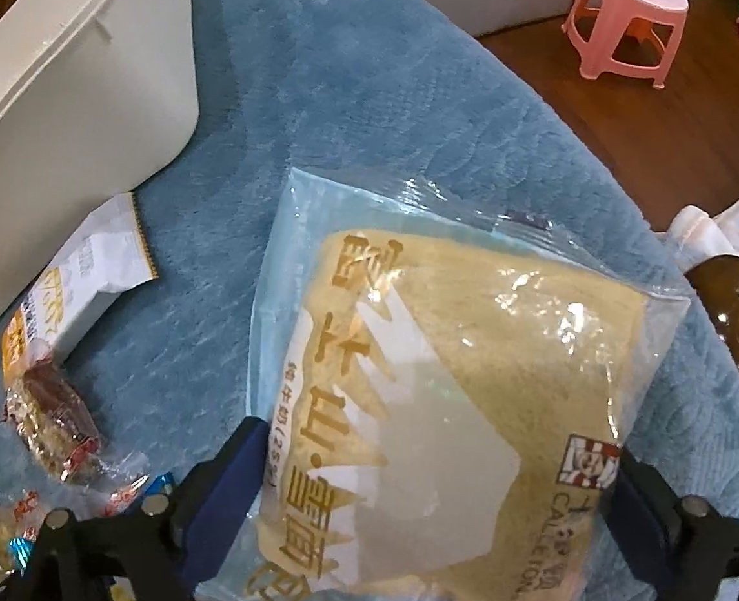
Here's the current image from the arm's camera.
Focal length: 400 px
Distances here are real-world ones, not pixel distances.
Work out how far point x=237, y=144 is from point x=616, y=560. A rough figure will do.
21 centimetres.
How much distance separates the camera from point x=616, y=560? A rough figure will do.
9 centimetres.
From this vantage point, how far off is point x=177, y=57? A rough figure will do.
13 centimetres.
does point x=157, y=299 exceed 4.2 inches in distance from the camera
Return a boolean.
True
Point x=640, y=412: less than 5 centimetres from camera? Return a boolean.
False
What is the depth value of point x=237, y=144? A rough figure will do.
15 centimetres.
